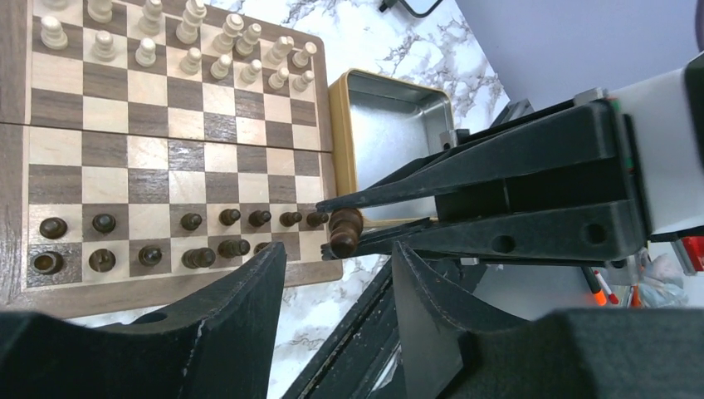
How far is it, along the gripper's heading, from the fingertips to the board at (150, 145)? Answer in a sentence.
The approach-axis offset between the TCP and the board at (150, 145) is 157 mm.

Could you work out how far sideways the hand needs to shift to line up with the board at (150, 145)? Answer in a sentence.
In the left-right direction, the board at (150, 145) is displaced from the claw by 168 mm left.

